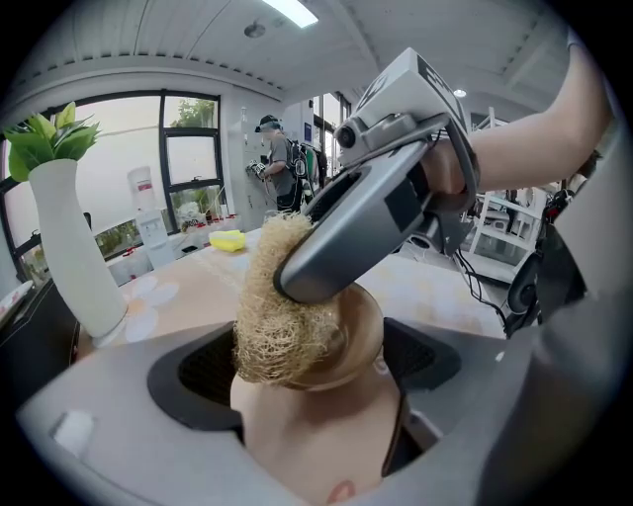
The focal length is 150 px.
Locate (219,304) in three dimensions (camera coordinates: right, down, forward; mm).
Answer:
(-127, 76, 178)

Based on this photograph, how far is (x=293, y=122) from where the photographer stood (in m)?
2.767

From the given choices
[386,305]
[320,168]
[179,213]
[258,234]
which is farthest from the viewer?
[320,168]

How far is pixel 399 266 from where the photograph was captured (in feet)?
0.859

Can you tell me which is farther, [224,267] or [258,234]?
[258,234]

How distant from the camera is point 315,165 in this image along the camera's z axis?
317.8 centimetres

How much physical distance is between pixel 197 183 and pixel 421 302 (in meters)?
2.857

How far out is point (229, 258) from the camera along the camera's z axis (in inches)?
11.38

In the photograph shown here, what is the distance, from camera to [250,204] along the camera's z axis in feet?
6.853

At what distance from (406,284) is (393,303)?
60 mm

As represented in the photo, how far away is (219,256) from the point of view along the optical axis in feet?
0.969

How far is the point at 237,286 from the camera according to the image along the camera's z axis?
0.705ft

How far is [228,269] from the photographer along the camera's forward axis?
0.255 metres

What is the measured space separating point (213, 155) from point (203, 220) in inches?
44.37

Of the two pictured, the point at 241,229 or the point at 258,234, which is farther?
the point at 241,229

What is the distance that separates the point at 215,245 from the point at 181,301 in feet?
0.522

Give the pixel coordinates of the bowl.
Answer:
[363,341]

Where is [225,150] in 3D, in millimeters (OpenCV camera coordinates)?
(-1415, -1616, 1960)
